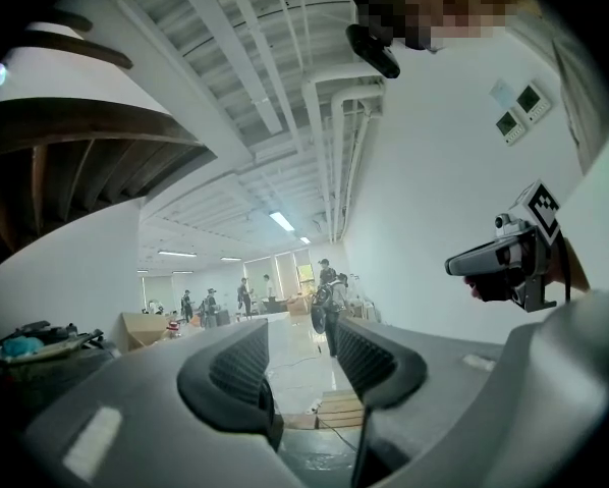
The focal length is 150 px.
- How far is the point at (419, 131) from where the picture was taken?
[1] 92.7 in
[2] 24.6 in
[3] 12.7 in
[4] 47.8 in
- [2] 24.6 in
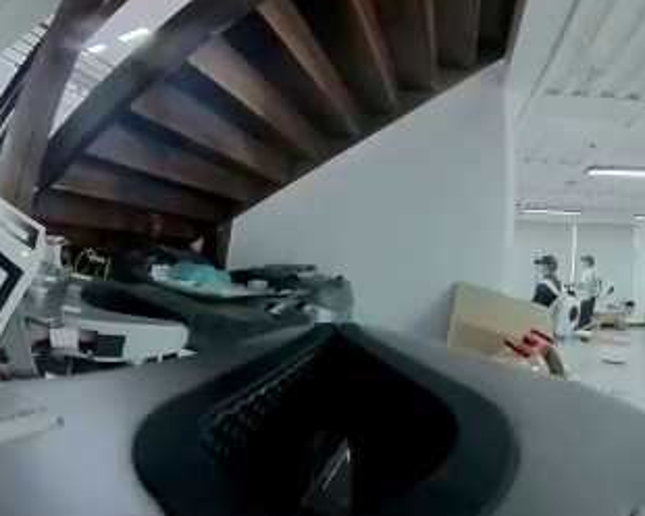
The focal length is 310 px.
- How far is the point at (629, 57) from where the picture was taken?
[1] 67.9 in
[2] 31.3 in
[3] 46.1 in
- [3] 46.1 in
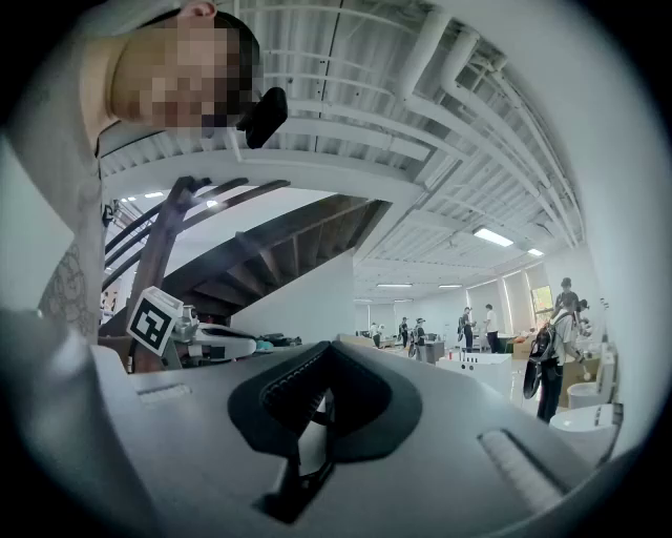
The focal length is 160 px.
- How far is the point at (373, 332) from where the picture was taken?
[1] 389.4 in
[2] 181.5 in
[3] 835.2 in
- [2] 181.5 in
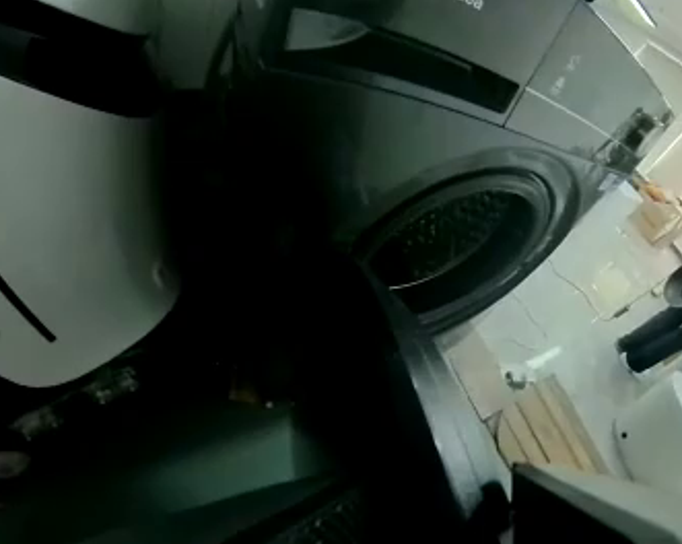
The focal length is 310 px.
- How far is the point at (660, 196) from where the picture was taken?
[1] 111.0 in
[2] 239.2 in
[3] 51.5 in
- [1] 111.0 in
